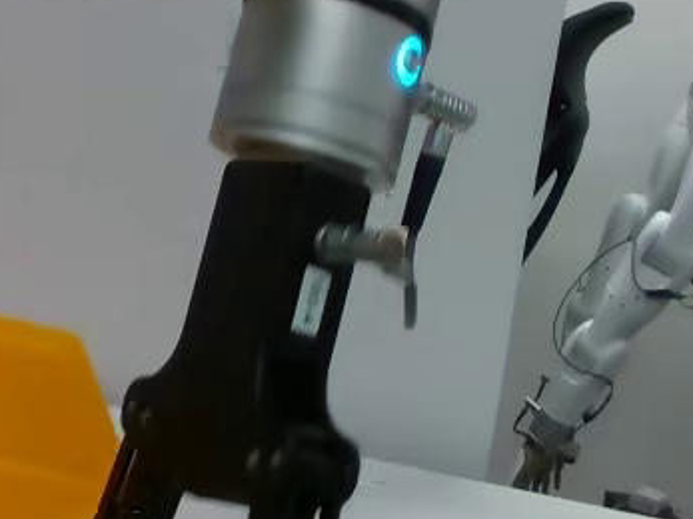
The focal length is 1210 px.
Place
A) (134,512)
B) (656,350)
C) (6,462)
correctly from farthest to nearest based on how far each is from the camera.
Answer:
(656,350) → (6,462) → (134,512)

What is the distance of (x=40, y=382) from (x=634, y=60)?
214.4cm

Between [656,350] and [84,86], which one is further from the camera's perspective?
[656,350]

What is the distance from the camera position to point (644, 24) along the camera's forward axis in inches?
97.48

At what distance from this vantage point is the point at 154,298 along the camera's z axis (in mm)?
844

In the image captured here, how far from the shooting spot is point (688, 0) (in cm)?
246.6

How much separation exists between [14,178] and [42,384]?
1.158 ft

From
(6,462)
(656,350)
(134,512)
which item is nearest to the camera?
(134,512)

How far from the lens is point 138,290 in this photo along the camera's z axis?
844 millimetres

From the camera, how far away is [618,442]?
257.2 centimetres

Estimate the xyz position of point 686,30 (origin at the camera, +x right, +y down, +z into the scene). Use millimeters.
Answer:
(675, -458, 2477)

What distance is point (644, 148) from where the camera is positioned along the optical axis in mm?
2527

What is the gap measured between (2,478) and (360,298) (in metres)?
0.36

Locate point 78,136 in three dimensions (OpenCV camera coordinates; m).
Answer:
(-0.185, -0.085, 0.830)

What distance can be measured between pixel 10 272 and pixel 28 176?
7.0 cm

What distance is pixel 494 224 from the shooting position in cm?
82.0

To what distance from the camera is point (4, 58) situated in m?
0.82

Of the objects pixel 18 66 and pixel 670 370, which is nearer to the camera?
pixel 18 66

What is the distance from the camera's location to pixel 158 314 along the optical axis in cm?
84.6

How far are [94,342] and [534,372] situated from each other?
186.1 centimetres

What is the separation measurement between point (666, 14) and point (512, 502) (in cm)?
189.1

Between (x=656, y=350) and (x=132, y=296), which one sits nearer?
(x=132, y=296)

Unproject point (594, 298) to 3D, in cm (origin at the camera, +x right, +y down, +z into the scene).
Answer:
(39.8, 6.2, 199.4)
